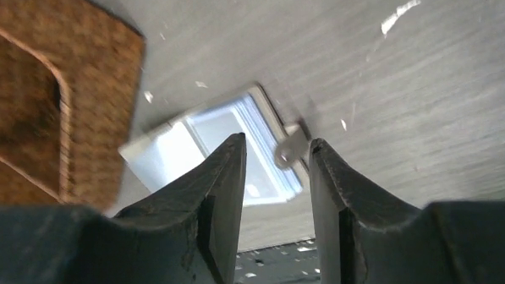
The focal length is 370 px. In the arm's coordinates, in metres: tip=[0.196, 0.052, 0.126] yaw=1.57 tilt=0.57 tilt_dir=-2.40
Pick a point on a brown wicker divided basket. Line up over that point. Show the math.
Brown wicker divided basket: pixel (44, 122)
Where the gripper would land: (348, 50)
Error right in the image ≈ -0.313 m
Error up in the image ≈ -0.115 m
Image right, in the arm's axes = (cos(yaw), sin(yaw)) = (cos(1.57), sin(1.57)) = (0.001, 1.000)
Image up, in the arm's axes = (-sin(yaw), cos(yaw)) = (-1.000, 0.001)
Move = error right * image right + error up * image up = -0.313 * (0.001, 1.000) + (-0.115) * (-1.000, 0.001) = (0.115, -0.313) m
New position = tip + move = (0.196, 0.052) + (0.115, -0.313) = (0.311, -0.261) m
Distance to move = sqrt(0.115^2 + (-0.313)^2) = 0.333 m
Lined up before moving (within 0.02 m)? 0.333 >= 0.02, so no
